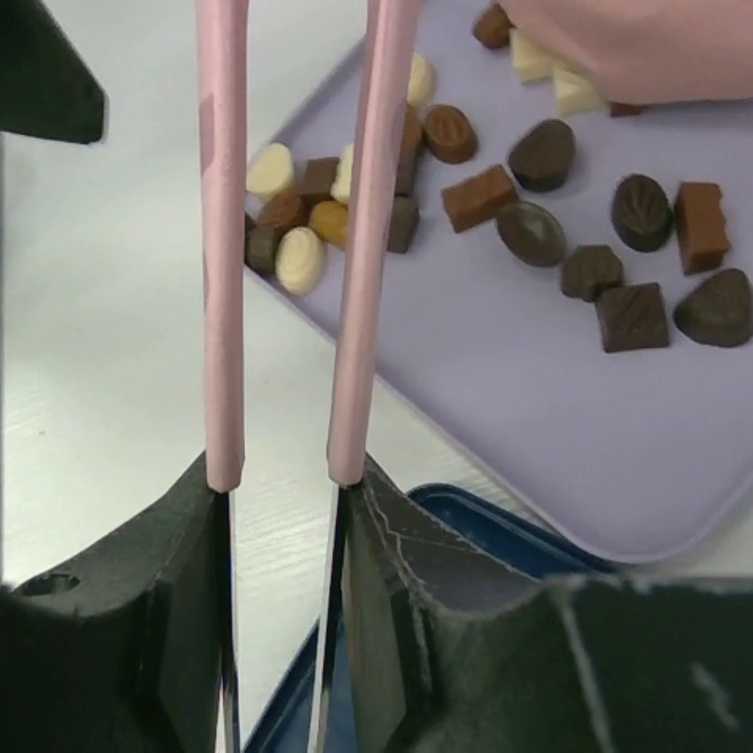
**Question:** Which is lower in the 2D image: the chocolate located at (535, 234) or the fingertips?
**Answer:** The fingertips

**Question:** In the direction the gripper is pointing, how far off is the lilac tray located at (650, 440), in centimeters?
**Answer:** Around 7.6 cm

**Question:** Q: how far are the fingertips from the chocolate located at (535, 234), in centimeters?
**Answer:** Around 21.5 cm

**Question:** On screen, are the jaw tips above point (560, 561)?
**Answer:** Yes

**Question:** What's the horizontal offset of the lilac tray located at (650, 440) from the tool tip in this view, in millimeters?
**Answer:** 150 mm to the right

